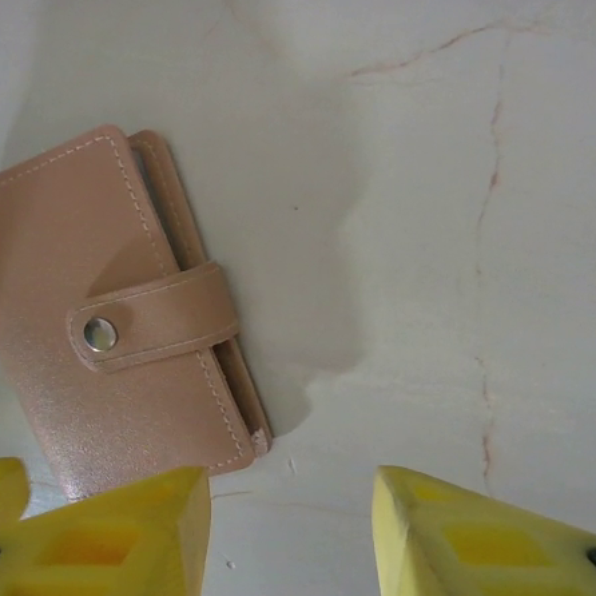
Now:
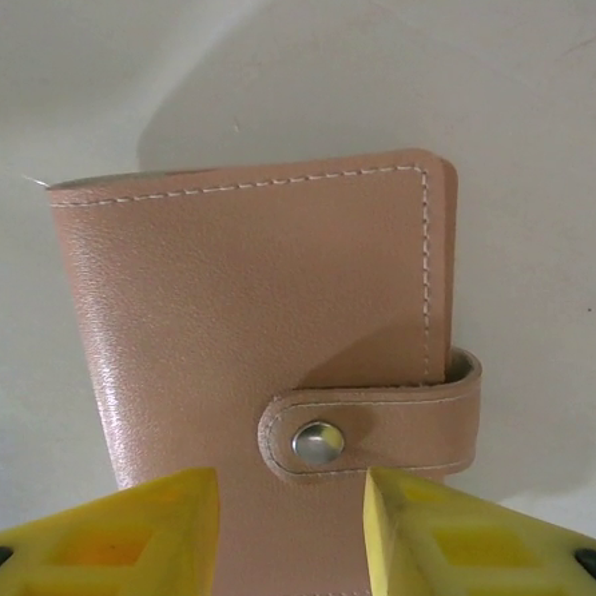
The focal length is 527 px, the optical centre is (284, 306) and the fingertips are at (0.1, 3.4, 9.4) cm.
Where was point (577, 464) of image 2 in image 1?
[347, 340]
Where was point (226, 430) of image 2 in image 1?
[56, 344]
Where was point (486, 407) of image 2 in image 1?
[248, 303]
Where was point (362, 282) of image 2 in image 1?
[101, 218]
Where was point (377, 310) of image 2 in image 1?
[116, 235]
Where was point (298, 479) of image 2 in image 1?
[101, 367]
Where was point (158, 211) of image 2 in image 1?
out of view
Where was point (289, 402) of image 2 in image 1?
[74, 310]
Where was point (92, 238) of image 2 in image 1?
out of view
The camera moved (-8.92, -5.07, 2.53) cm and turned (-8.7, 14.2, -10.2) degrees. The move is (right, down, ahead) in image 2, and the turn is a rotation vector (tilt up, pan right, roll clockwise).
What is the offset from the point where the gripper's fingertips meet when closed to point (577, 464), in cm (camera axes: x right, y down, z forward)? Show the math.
In image 1: (347, 340)
Lens distortion: small
Without the rotation = (347, 340) rotated by (8.7, -14.2, 10.2) degrees = (216, 259)
Disparity in x = 216 - 577 = -361 px
Pixels from centre = 216 - 284 = -68 px
Depth = (focal length * move right - pixels from centre * move ahead) / disparity = (527 * (-8.92) - (-68) * 2.53) / (-361) = (-4700.84 - (-172.04)) / (-361) = -4528.8 / (-361) = 12.5 cm
Right of the camera = (x - centre x) * depth / focal length = (577 - 284) * 12.5 / 527 = 6.9 cm
Down from the camera = (y - centre y) * depth / focal length = (464 - 306) * 12.5 / 527 = 3.7 cm
From the fingertips = (right, down, depth) - fingertips = (6.9, 3.7, 12.5) - (0.1, 3.4, 9.4) = (6.8, 0.3, 3.1) cm
Would the fingertips close on that exact spot? no
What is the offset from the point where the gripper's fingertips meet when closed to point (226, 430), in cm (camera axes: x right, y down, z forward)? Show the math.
In image 1: (56, 344)
Lens distortion: small
Without the rotation = (56, 344) rotated by (8.7, -14.2, 10.2) degrees = (-120, 203)
Disparity in x = -120 - 226 = -346 px
Pixels from centre = -120 - 284 = -404 px
Depth = (focal length * move right - pixels from centre * move ahead) / disparity = (527 * (-8.92) - (-404) * 2.53) / (-346) = (-4700.84 - (-1022.12)) / (-346) = -3678.72 / (-346) = 10.6 cm
Right of the camera = (x - centre x) * depth / focal length = (226 - 284) * 10.6 / 527 = -1.2 cm
Down from the camera = (y - centre y) * depth / focal length = (430 - 306) * 10.6 / 527 = 2.5 cm
From the fingertips = (right, down, depth) - fingertips = (-1.2, 2.5, 10.6) - (0.1, 3.4, 9.4) = (-1.3, -0.9, 1.2) cm
Would the fingertips close on that exact spot? maybe
